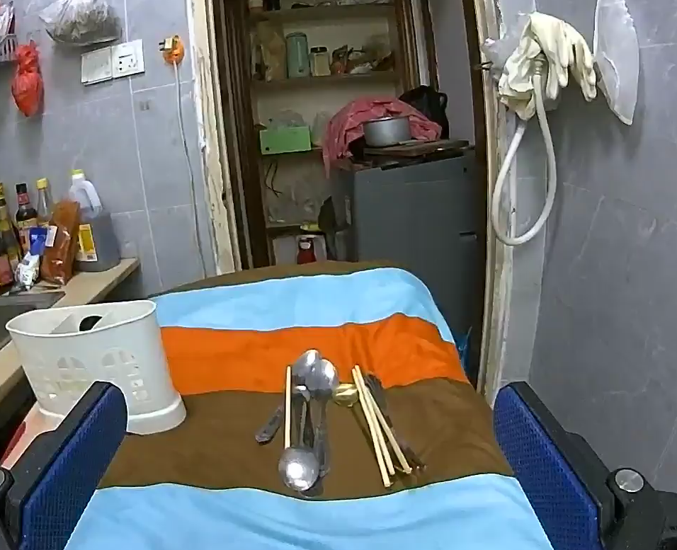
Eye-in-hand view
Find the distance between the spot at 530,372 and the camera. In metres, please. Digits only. 1.209
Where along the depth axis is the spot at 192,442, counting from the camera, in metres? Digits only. 0.395
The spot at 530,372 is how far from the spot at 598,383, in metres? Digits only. 0.371
